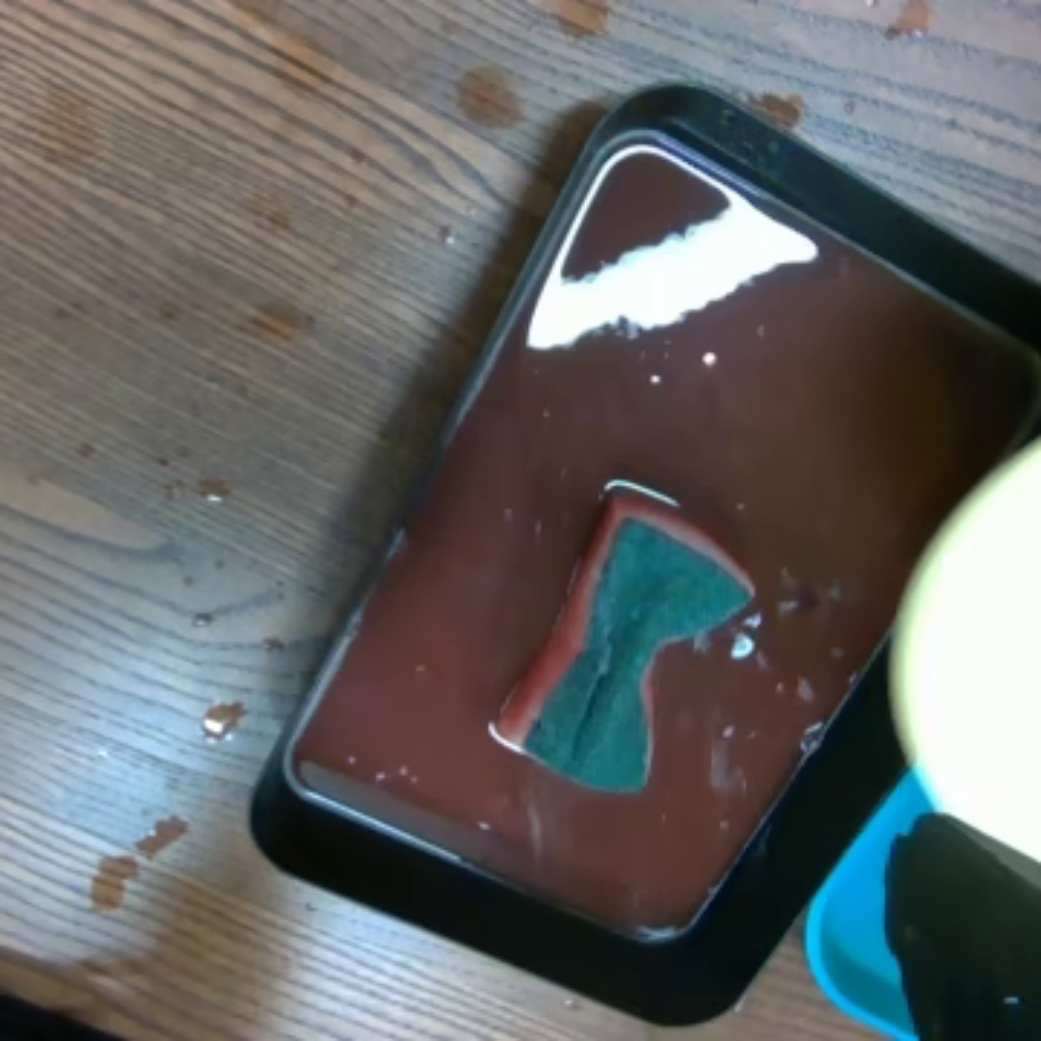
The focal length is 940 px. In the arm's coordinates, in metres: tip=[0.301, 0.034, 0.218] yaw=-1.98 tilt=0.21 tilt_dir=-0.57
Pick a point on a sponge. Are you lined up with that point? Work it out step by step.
Sponge: at (660, 588)
Going straight down, the gripper lands at: (415, 457)
Error right in the image ~ 0.079 m
Error up in the image ~ -0.038 m
Image right, in the arm's axes = (cos(yaw), sin(yaw)) = (cos(-1.98), sin(-1.98)) = (-0.398, -0.917)
Image up, in the arm's axes = (-sin(yaw), cos(yaw)) = (0.917, -0.398)
Move = error right * image right + error up * image up = 0.079 * (-0.398, -0.917) + (-0.038) * (0.917, -0.398) = (-0.066, -0.057) m
Goal = tip + move = (0.301, 0.034) + (-0.066, -0.057) = (0.235, -0.023) m
Distance to move = sqrt((-0.066)**2 + (-0.057)**2) = 0.087 m
Lined up (within 0.02 m)? 0.087 >= 0.02, so no
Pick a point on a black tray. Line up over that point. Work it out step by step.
Black tray: at (675, 981)
Going straight down, the gripper lands at: (415, 457)
Error right in the image ~ 0.097 m
Error up in the image ~ -0.197 m
Image right, in the arm's axes = (cos(yaw), sin(yaw)) = (cos(-1.98), sin(-1.98)) = (-0.398, -0.917)
Image up, in the arm's axes = (-sin(yaw), cos(yaw)) = (0.917, -0.398)
Move = error right * image right + error up * image up = 0.097 * (-0.398, -0.917) + (-0.197) * (0.917, -0.398) = (-0.219, -0.011) m
Goal = tip + move = (0.301, 0.034) + (-0.219, -0.011) = (0.082, 0.023) m
Distance to move = sqrt((-0.219)**2 + (-0.011)**2) = 0.219 m
Lined up before moving (within 0.02 m)? 0.219 >= 0.02, so no
